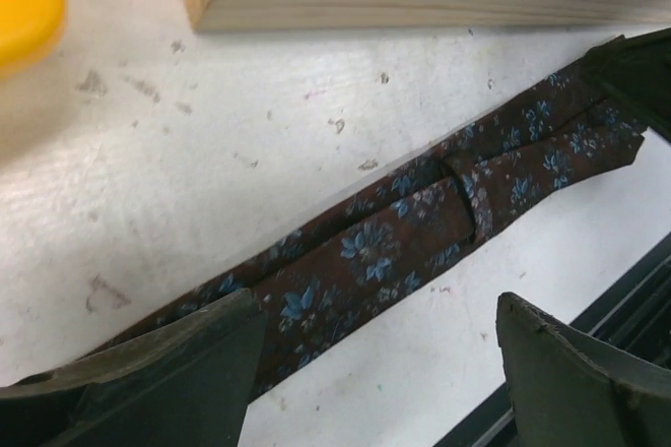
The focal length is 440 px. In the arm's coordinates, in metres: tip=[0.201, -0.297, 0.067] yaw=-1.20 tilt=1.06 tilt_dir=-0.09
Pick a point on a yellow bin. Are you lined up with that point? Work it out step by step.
Yellow bin: pixel (13, 27)
Spot straight below the gripper: (317, 290)
Offset right in the picture ≈ -0.095 m
Offset up in the picture ≈ 0.062 m
Picture right, in the arm's axes = (cos(yaw), sin(yaw)) = (cos(-1.20), sin(-1.20)) = (0.362, -0.932)
Picture up, in the arm's axes = (-sin(yaw), cos(yaw)) = (0.932, 0.362)
Move = offset right * picture right + offset up * picture up = -0.095 * (0.362, -0.932) + 0.062 * (0.932, 0.362) = (0.023, 0.111) m
New position = tip + move = (0.201, -0.297) + (0.023, 0.111) = (0.224, -0.186) m
Length of the move = sqrt(0.023^2 + 0.111^2) = 0.113 m
Lined up (within 0.02 m)? 0.113 >= 0.02, so no
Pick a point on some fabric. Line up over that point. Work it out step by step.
Fabric: pixel (342, 268)
Spot straight below the gripper: (317, 290)
Offset right in the picture ≈ 0.011 m
Offset up in the picture ≈ 0.009 m
Picture right, in the arm's axes = (cos(yaw), sin(yaw)) = (cos(-1.20), sin(-1.20)) = (0.362, -0.932)
Picture up, in the arm's axes = (-sin(yaw), cos(yaw)) = (0.932, 0.362)
Move = offset right * picture right + offset up * picture up = 0.011 * (0.362, -0.932) + 0.009 * (0.932, 0.362) = (0.012, -0.007) m
New position = tip + move = (0.201, -0.297) + (0.012, -0.007) = (0.213, -0.304) m
Length of the move = sqrt(0.012^2 + (-0.007)^2) = 0.014 m
Lined up before the move (within 0.02 m)? 0.014 < 0.02, so yes
